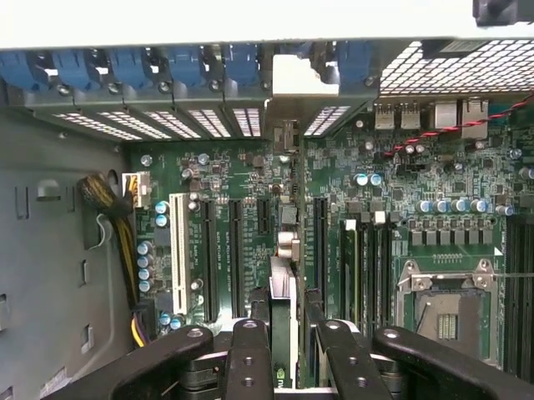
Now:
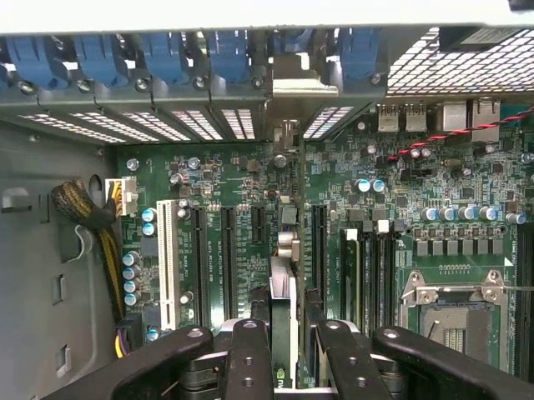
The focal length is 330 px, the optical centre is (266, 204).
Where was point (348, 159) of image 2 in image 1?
[347, 155]
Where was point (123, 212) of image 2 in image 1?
[139, 204]
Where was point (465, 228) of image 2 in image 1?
[458, 220]
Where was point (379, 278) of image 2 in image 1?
[376, 267]
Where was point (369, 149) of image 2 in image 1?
[366, 145]
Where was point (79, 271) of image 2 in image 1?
[99, 258]
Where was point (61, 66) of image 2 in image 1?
[95, 71]
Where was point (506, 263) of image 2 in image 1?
[496, 253]
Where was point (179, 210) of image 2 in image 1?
[190, 203]
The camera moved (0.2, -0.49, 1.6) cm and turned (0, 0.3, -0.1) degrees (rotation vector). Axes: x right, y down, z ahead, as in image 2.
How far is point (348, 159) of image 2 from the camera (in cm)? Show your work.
Same point in image 1: (347, 155)
Lens distortion: small
Without the rotation = (347, 155) rotated by (0, -0.3, 0.1) degrees = (345, 155)
Disparity in y = 155 - 159 = -4 px, too small to triangulate
Depth by eye ≈ 22.3 cm
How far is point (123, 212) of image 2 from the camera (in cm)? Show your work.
Same point in image 1: (139, 204)
Lens distortion: small
Without the rotation = (139, 204) rotated by (0, -0.3, 0.1) degrees = (137, 204)
Disparity in x = 137 - 123 = 14 px
Pixels from centre = 137 - 266 = -129 px
Depth = (focal length × move right - pixels from centre × move ahead) / disparity = (330 × 0.2 - (-129) × 1.6) / 14 = (66 - (-206.4)) / 14 = 272.4 / 14 = 19.5 cm
